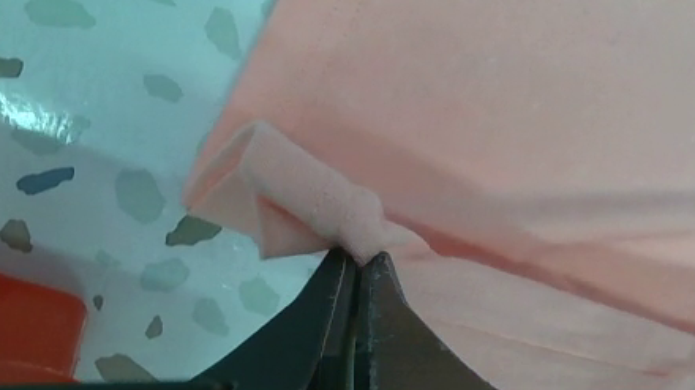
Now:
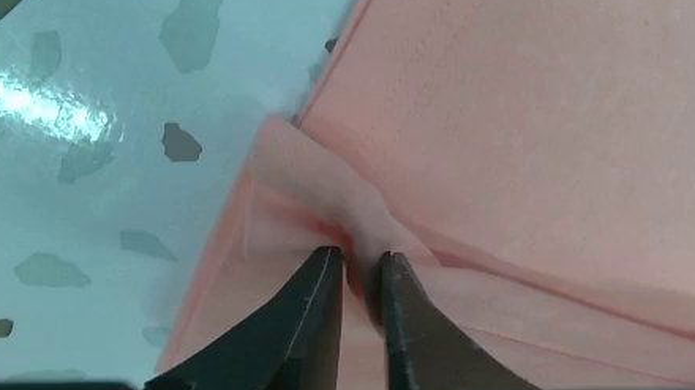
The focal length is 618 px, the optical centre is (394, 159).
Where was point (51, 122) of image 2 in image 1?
out of view
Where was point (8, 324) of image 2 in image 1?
[18, 64]
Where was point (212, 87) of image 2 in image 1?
out of view
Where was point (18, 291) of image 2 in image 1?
[28, 29]
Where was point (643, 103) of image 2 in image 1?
out of view
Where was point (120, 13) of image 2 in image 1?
out of view
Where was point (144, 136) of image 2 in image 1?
out of view
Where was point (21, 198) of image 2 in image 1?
out of view
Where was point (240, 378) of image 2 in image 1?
on the gripper
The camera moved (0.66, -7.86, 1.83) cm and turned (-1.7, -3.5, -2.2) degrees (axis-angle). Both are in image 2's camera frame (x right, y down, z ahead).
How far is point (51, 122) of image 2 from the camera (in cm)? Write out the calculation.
Same point in image 1: out of view, so can't triangulate
Estimated depth ≈ 14.4 cm
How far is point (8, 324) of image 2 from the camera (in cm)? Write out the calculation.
Same point in image 1: (18, 64)
Lens distortion: small
Corrected for the turn = (18, 64) rotated by (1.7, 3.5, 2.2) degrees = (70, 35)
Shift in y = 35 - 324 = -289 px
Pixels from centre = 35 - 159 = -124 px
Depth = (focal length × move down - pixels from centre × move ahead) / shift = (618 × (-7.86) - (-124) × 1.83) / (-289) = (-4857.48 - (-226.92)) / (-289) = -4630.56 / (-289) = 16.0 cm
